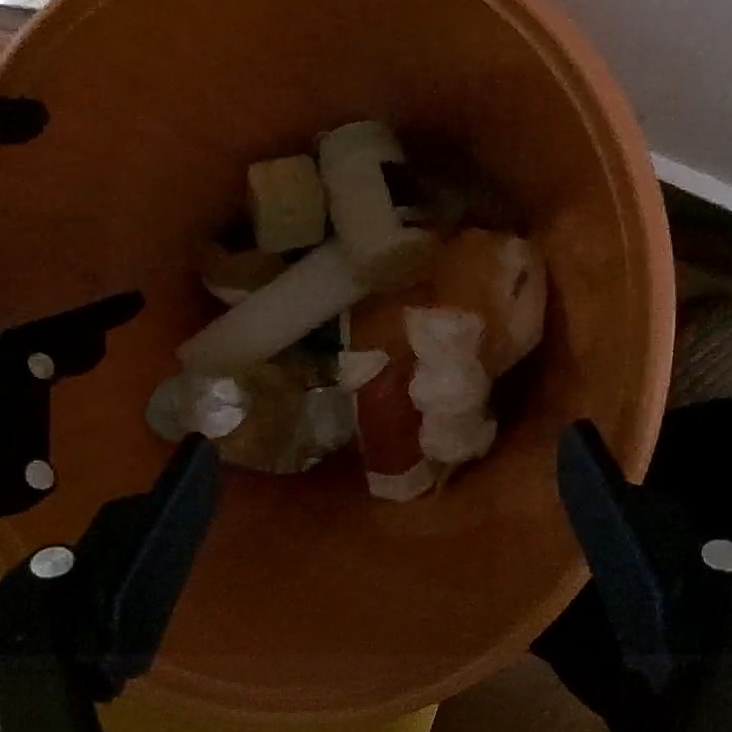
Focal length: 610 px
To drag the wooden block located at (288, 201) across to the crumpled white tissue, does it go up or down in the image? Down
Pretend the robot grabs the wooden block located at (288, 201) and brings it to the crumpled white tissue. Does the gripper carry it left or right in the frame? Right
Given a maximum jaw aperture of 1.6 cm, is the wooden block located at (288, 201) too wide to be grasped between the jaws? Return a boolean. True
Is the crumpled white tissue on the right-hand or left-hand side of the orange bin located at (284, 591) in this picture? Right
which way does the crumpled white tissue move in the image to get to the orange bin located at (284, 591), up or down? Down
